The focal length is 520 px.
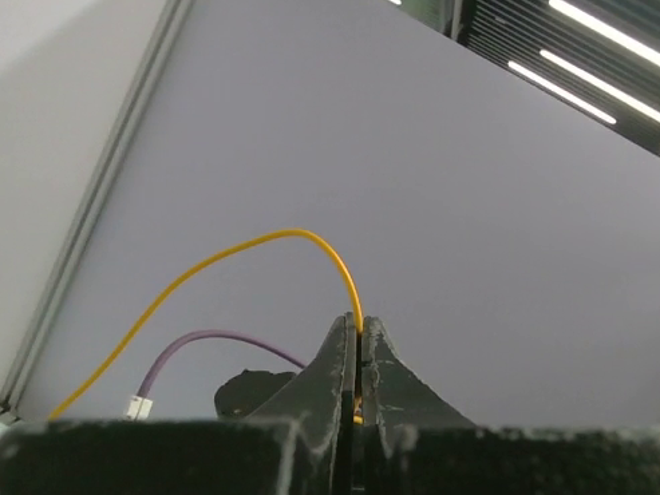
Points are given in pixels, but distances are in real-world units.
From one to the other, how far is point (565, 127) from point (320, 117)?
386 mm

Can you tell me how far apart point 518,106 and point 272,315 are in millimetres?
530

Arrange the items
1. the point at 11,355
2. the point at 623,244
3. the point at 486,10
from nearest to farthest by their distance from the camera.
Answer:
1. the point at 623,244
2. the point at 11,355
3. the point at 486,10

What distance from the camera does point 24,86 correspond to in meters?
0.705

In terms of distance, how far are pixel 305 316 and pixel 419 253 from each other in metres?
0.223

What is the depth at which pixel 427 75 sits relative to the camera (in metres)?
0.819

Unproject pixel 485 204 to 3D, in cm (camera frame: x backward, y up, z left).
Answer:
(-82.2, 6.9, -24.8)

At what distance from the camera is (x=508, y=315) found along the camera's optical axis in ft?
2.737

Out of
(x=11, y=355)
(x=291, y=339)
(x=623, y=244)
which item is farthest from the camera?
(x=11, y=355)

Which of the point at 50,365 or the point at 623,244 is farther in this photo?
the point at 50,365

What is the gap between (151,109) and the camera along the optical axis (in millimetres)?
923

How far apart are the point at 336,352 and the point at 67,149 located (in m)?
0.862

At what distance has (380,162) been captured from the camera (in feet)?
2.787

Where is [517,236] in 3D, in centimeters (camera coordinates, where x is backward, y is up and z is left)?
(-81.7, 1.8, -29.9)

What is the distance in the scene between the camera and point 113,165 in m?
0.938

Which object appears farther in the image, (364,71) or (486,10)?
(486,10)

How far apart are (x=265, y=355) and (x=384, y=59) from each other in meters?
0.537

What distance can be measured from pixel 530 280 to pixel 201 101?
623 millimetres

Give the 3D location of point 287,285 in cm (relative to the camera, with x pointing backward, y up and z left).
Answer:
(-90.4, -6.6, 7.2)

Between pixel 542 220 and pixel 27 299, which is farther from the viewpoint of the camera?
pixel 27 299

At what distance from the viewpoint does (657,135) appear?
3915mm

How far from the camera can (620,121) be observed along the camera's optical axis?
13.066 ft

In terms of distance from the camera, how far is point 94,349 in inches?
39.26
